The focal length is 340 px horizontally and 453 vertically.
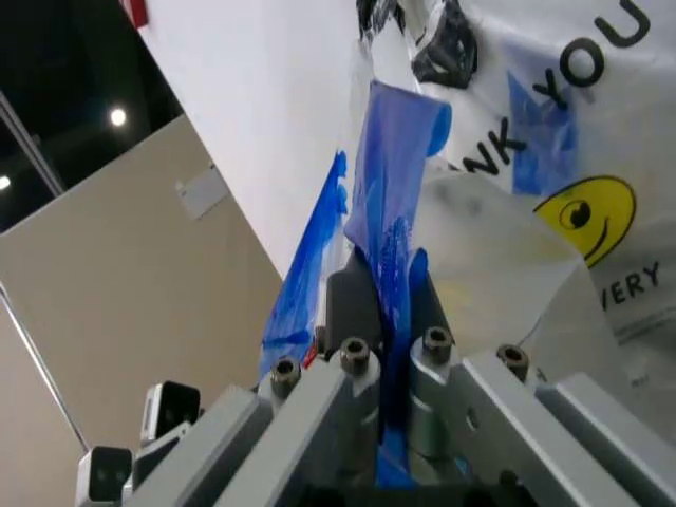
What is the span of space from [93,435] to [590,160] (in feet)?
7.91

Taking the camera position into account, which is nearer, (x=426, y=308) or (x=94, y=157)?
(x=426, y=308)

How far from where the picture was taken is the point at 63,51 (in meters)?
3.58

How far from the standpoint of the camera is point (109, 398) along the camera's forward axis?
1998 mm

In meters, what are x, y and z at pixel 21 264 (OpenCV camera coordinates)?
(-1.815, 0.048, 1.980)

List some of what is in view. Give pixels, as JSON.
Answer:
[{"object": "blue handle strip", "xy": [393, 180]}]

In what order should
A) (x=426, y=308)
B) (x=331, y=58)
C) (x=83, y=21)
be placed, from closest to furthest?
(x=426, y=308), (x=331, y=58), (x=83, y=21)

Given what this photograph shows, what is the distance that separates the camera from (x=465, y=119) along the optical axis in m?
0.34

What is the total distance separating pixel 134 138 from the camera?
14.378ft

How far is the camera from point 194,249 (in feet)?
7.57

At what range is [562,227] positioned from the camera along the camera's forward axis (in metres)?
0.31

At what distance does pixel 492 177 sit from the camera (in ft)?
1.10

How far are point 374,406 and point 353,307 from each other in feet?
0.09

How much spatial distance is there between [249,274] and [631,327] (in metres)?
2.27

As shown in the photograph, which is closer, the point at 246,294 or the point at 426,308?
the point at 426,308

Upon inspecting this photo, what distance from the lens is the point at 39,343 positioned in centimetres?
193.6

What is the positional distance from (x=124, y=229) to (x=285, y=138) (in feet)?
6.41

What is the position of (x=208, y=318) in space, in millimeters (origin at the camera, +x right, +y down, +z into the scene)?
(-822, 319, 2258)
